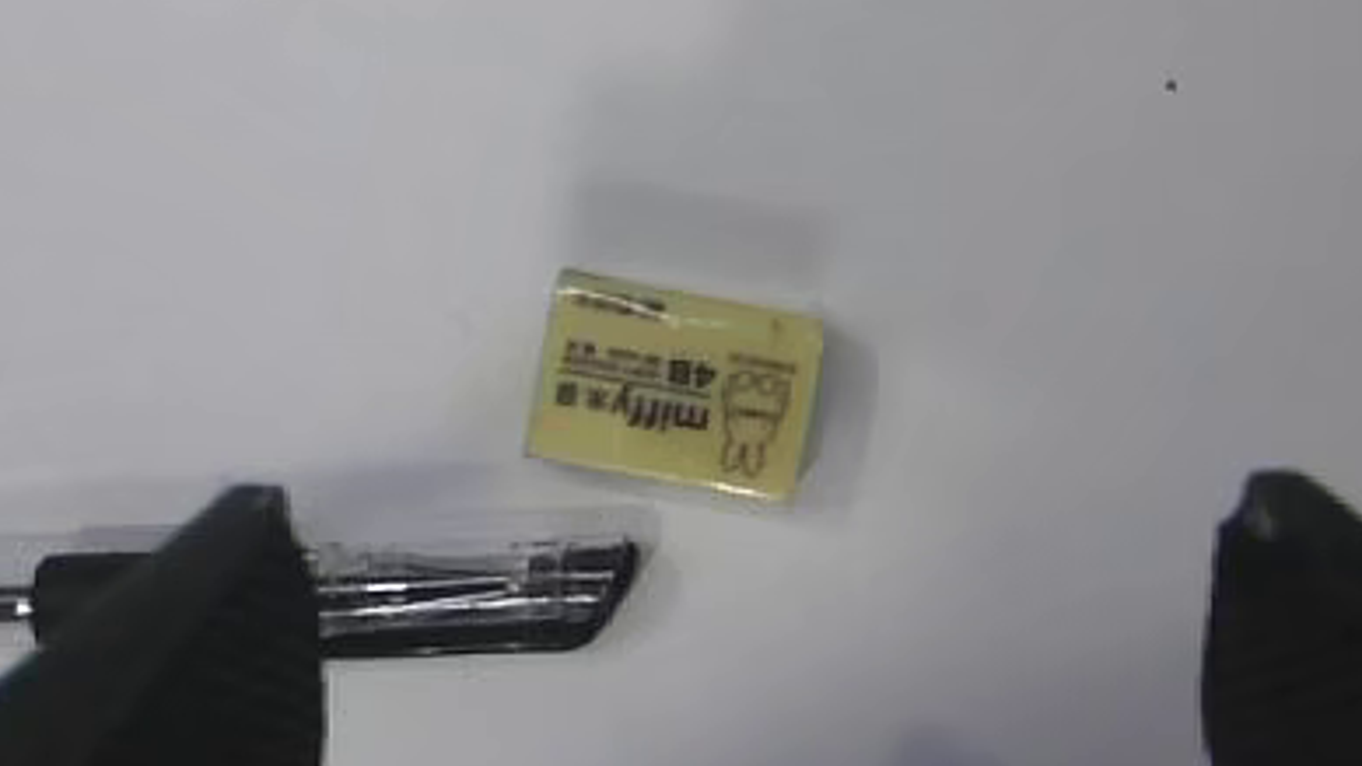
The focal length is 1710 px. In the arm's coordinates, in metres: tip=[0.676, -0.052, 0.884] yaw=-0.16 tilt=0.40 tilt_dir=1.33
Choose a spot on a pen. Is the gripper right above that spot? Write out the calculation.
Pen: at (463, 603)
Where the gripper would land: (726, 367)
Error right in the image ≈ -0.031 m
Error up in the image ≈ -0.027 m
Image right, in the arm's axes = (cos(yaw), sin(yaw)) = (cos(-0.16), sin(-0.16)) = (0.987, -0.159)
Image up, in the arm's axes = (-sin(yaw), cos(yaw)) = (0.159, 0.987)
Move = error right * image right + error up * image up = -0.031 * (0.987, -0.159) + (-0.027) * (0.159, 0.987) = (-0.035, -0.022) m
Target = tip + move = (0.676, -0.052) + (-0.035, -0.022) = (0.641, -0.074) m
Distance to move = sqrt((-0.035)^2 + (-0.022)^2) = 0.041 m
Lined up (within 0.02 m)? 0.041 >= 0.02, so no
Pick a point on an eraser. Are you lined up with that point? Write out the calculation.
Eraser: at (673, 389)
Where the gripper would land: (726, 367)
Error right in the image ≈ -0.007 m
Error up in the image ≈ -0.002 m
Image right, in the arm's axes = (cos(yaw), sin(yaw)) = (cos(-0.16), sin(-0.16)) = (0.987, -0.159)
Image up, in the arm's axes = (-sin(yaw), cos(yaw)) = (0.159, 0.987)
Move = error right * image right + error up * image up = -0.007 * (0.987, -0.159) + (-0.002) * (0.159, 0.987) = (-0.007, -0.001) m
Target = tip + move = (0.676, -0.052) + (-0.007, -0.001) = (0.669, -0.053) m
Distance to move = sqrt((-0.007)^2 + (-0.001)^2) = 0.007 m
Lined up (within 0.02 m)? 0.007 < 0.02, so yes
